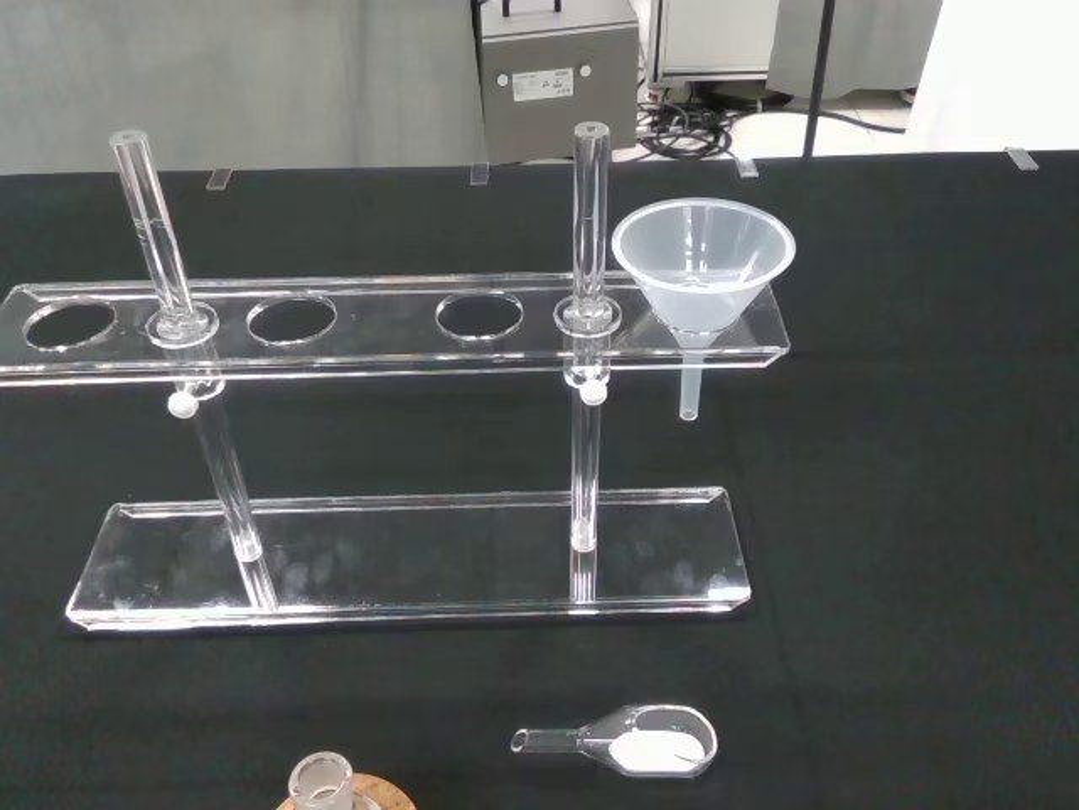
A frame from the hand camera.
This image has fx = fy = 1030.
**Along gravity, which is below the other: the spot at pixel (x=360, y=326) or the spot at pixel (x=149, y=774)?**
spot at pixel (x=149, y=774)

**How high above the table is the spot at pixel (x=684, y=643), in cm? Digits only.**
0.0

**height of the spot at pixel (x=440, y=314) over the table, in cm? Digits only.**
17.4

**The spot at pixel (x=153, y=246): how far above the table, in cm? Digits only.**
22.4

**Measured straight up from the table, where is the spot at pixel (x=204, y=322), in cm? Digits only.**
18.3

